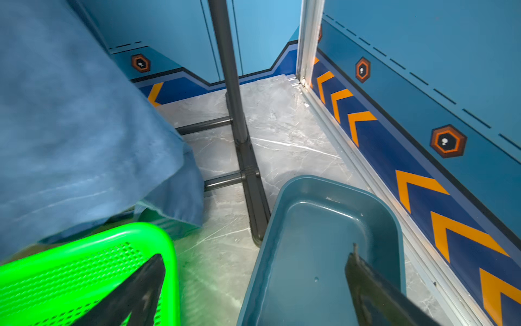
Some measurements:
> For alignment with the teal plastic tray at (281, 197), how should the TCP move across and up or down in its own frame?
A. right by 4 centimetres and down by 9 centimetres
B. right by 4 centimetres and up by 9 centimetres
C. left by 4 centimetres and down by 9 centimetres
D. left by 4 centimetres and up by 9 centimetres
A.
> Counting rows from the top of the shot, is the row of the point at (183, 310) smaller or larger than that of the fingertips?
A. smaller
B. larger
B.
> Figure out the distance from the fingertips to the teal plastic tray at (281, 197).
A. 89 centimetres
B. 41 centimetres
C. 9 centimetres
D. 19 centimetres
D.
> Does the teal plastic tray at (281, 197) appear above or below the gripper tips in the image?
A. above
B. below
A.
